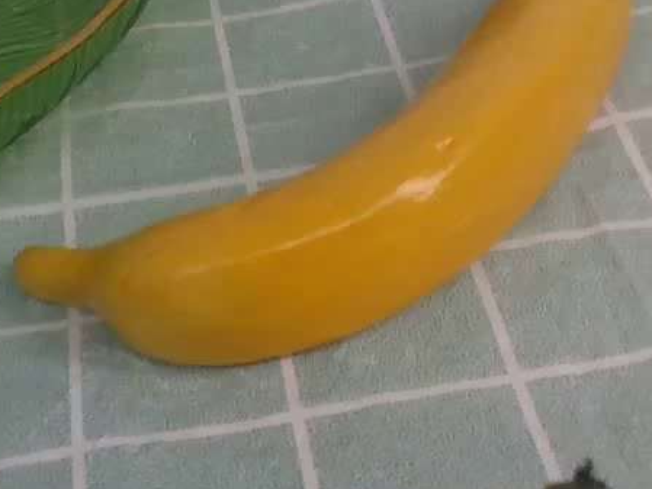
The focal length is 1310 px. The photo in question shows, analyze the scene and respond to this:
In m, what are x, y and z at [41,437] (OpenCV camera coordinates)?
(-0.060, 0.041, 0.275)

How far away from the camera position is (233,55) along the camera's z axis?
0.370 m

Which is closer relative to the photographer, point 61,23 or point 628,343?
point 628,343

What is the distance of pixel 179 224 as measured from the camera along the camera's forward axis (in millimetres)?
279

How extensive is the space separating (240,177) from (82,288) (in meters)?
0.062

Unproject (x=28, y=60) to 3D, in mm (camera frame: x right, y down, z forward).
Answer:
(-85, -53, 372)

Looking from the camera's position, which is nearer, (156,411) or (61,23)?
(156,411)

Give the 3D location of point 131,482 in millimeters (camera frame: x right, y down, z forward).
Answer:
(-40, 49, 266)

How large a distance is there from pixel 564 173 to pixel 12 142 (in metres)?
0.143

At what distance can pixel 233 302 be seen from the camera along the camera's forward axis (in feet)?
0.881

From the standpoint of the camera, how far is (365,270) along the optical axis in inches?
10.78

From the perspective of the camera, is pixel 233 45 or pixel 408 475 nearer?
pixel 408 475

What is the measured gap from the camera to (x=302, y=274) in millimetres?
269

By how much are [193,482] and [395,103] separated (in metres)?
0.127

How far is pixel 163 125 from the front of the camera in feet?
1.147

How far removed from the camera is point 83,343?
0.966 feet

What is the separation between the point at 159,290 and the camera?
26.9 cm

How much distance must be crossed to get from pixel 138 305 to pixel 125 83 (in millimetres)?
110

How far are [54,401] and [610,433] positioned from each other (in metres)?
0.116

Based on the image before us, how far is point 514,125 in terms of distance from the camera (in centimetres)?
29.2

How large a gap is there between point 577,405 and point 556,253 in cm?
4.4
